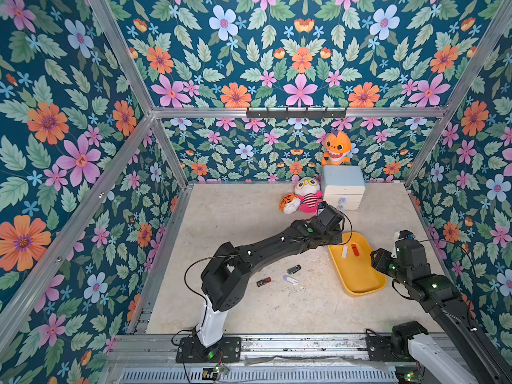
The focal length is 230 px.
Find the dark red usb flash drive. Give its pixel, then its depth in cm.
(262, 282), 89.1 cm
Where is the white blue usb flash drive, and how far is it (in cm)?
(288, 279), 89.7 cm
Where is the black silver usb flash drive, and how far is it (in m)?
(293, 270), 0.921 m
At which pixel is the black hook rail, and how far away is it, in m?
(250, 115), 0.939 m
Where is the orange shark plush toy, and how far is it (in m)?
(337, 147), 0.985 m
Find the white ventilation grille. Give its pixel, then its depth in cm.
(123, 375), 71.3 cm
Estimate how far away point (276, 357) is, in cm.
73.6
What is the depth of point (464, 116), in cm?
89.0
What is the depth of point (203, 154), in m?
1.14
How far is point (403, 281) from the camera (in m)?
0.61
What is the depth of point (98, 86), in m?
0.71
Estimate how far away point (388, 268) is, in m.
0.68
